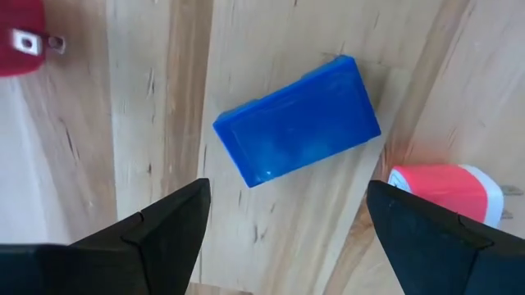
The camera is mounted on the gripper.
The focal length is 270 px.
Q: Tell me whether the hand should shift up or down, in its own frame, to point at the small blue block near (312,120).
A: up
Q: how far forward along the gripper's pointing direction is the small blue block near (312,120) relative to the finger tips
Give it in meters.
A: 0.007 meters
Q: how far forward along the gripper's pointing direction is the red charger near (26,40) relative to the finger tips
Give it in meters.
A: 0.006 meters
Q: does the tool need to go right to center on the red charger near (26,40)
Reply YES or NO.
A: NO
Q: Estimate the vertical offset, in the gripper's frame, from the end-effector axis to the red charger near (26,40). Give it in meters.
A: 0.060 meters up
